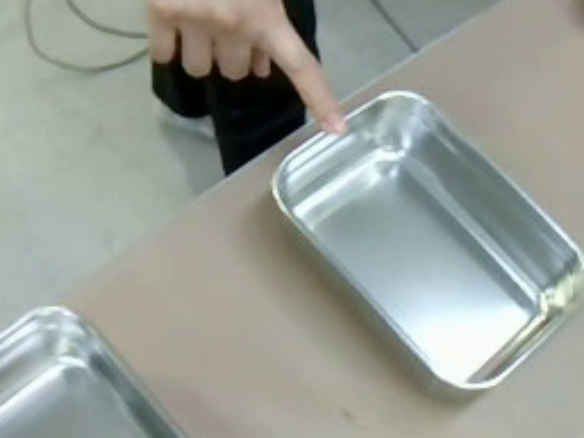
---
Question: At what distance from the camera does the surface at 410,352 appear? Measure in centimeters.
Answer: Estimated at 46.4 centimeters.

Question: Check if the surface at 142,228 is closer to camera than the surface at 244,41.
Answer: nope

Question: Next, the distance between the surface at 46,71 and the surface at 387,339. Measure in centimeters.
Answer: Best guess: 141.1 centimeters.

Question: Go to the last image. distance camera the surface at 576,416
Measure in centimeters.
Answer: 49.3 centimeters, roughly.

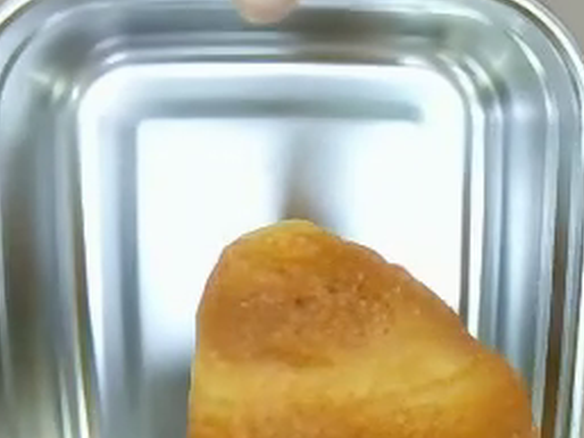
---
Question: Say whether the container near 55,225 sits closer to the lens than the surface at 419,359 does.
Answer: nope

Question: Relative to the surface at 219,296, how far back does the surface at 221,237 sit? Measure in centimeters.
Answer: I'd say 10.0 centimeters.

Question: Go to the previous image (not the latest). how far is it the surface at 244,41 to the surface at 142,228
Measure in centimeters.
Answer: 109.8 centimeters

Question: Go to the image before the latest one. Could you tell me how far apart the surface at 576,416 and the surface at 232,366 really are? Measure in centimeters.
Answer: Straight line: 22.0 centimeters.

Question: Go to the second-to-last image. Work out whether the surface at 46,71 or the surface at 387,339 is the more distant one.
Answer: It's the surface at 46,71.

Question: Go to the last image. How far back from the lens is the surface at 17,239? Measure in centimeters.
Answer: Maybe 18.2 centimeters.

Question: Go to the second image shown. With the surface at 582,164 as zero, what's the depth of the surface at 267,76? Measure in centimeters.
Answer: 4.5 centimeters more distance.

